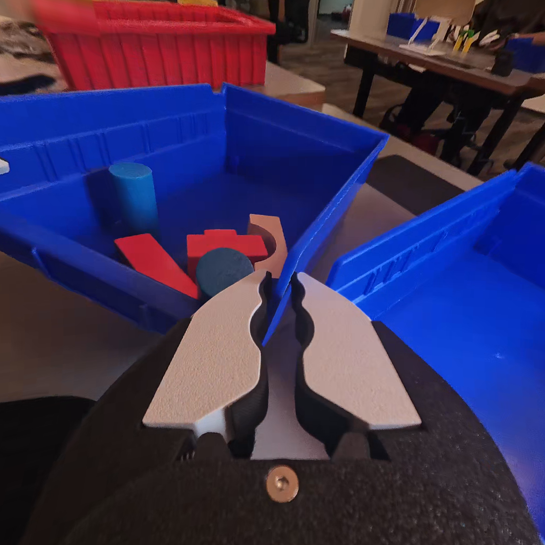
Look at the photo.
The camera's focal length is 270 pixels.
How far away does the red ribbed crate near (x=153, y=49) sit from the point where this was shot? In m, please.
Looks like 0.532 m.
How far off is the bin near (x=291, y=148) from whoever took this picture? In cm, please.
Estimated at 34.2 cm.
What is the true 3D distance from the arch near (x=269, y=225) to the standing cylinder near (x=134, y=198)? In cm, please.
Straight line: 10.9 cm.
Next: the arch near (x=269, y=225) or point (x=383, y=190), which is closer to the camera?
Looks like the arch near (x=269, y=225).
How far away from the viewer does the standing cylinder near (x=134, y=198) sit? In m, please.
Looks like 0.222 m.
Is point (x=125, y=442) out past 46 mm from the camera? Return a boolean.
true
